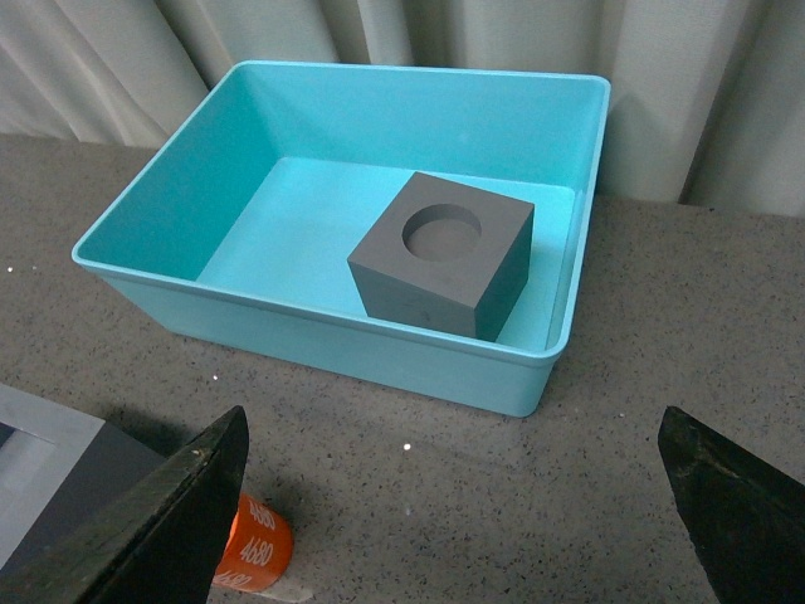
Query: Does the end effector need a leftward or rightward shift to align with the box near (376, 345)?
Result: left
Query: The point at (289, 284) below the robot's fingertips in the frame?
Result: no
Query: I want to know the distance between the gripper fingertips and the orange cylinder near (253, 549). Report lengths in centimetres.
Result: 19.9
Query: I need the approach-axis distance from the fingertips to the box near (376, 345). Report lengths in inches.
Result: 6.5
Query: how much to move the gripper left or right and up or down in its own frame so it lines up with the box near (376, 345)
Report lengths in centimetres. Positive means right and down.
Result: (-2.4, 9.4)
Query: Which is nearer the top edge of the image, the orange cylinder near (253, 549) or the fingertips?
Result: the fingertips
